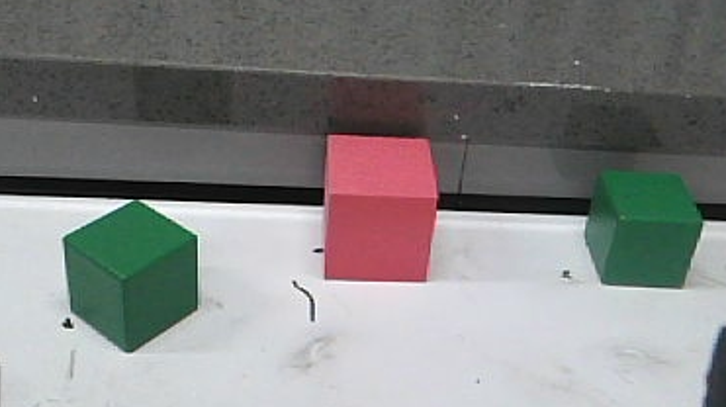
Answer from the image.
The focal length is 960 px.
<question>What's the minimum gripper opening that fits around the green cube near (130, 263), in inches? Leave out the unit.</question>
<answer>2.9</answer>
<question>The pink cube near (378, 177): how wide, in inches? Leave out the unit.</question>
<answer>2.3</answer>
<question>Find the distance between the pink cube near (378, 177) and the camera. Use inches. Leave out the unit.</question>
<answer>20.6</answer>
<question>How far is the green cube near (130, 263) from me, looking through this camera, in inches? Leave out the unit.</question>
<answer>18.4</answer>
<question>What distance separates the pink cube near (378, 177) from the green cube near (130, 263), in inches? Leave out the unit.</question>
<answer>5.5</answer>
